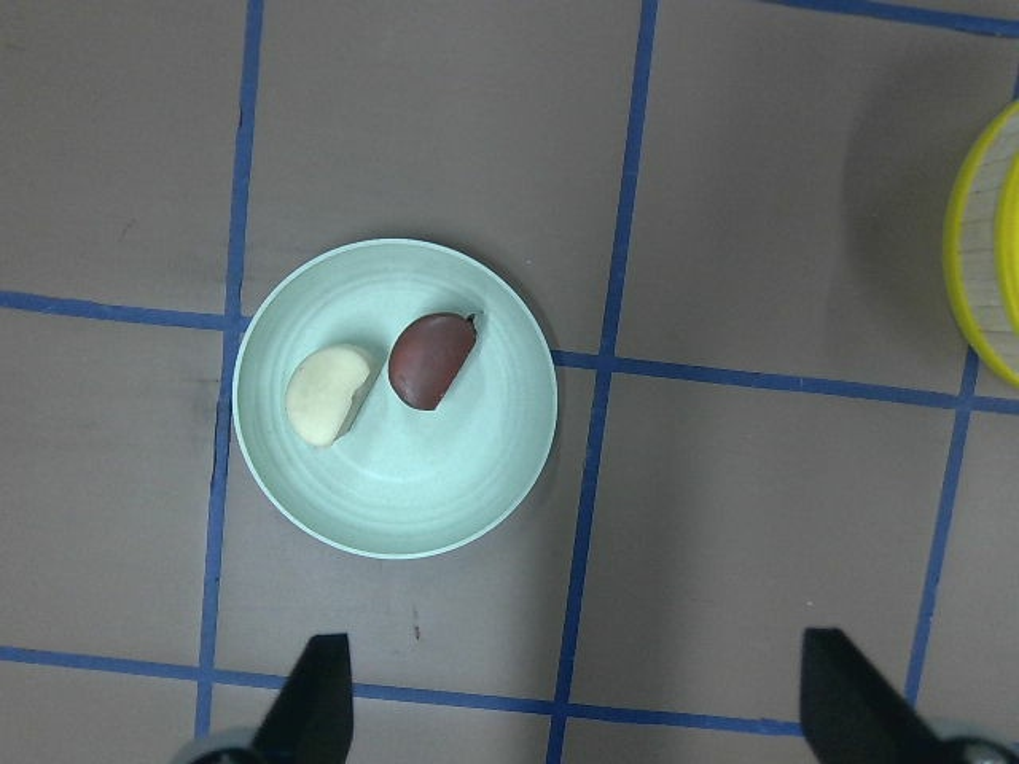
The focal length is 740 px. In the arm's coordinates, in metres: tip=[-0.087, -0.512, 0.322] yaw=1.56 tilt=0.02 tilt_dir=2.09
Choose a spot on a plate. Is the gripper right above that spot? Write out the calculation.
Plate: pixel (414, 502)
Going straight down, the gripper lands at: (525, 427)
Gap right in the picture: about -0.072 m
Gap up in the picture: about -0.049 m
Picture right, in the arm's axes = (cos(yaw), sin(yaw)) = (cos(1.56), sin(1.56)) = (0.011, 1.000)
Picture up, in the arm's axes = (-sin(yaw), cos(yaw)) = (-1.000, 0.011)
Move = gap right * picture right + gap up * picture up = -0.072 * (0.011, 1.000) + (-0.049) * (-1.000, 0.011) = (0.048, -0.073) m
New position = tip + move = (-0.087, -0.512) + (0.048, -0.073) = (-0.039, -0.585) m
Length of the move = sqrt(0.048^2 + (-0.073)^2) = 0.087 m
Lined up (within 0.02 m)? 0.087 >= 0.02, so no
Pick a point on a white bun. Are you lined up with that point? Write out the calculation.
White bun: pixel (328, 395)
Going straight down, the gripper lands at: (525, 427)
Gap right in the picture: about -0.117 m
Gap up in the picture: about 0.026 m
Picture right, in the arm's axes = (cos(yaw), sin(yaw)) = (cos(1.56), sin(1.56)) = (0.011, 1.000)
Picture up, in the arm's axes = (-sin(yaw), cos(yaw)) = (-1.000, 0.011)
Move = gap right * picture right + gap up * picture up = -0.117 * (0.011, 1.000) + 0.026 * (-1.000, 0.011) = (-0.027, -0.117) m
New position = tip + move = (-0.087, -0.512) + (-0.027, -0.117) = (-0.114, -0.629) m
Length of the move = sqrt((-0.027)^2 + (-0.117)^2) = 0.120 m
Lined up (within 0.02 m)? 0.120 >= 0.02, so no
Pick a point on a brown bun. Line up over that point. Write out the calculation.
Brown bun: pixel (425, 358)
Going straight down, the gripper lands at: (525, 427)
Gap right in the picture: about -0.060 m
Gap up in the picture: about 0.047 m
Picture right, in the arm's axes = (cos(yaw), sin(yaw)) = (cos(1.56), sin(1.56)) = (0.011, 1.000)
Picture up, in the arm's axes = (-sin(yaw), cos(yaw)) = (-1.000, 0.011)
Move = gap right * picture right + gap up * picture up = -0.060 * (0.011, 1.000) + 0.047 * (-1.000, 0.011) = (-0.048, -0.059) m
New position = tip + move = (-0.087, -0.512) + (-0.048, -0.059) = (-0.135, -0.571) m
Length of the move = sqrt((-0.048)^2 + (-0.059)^2) = 0.076 m
Lined up before the move (within 0.02 m)? 0.076 >= 0.02, so no
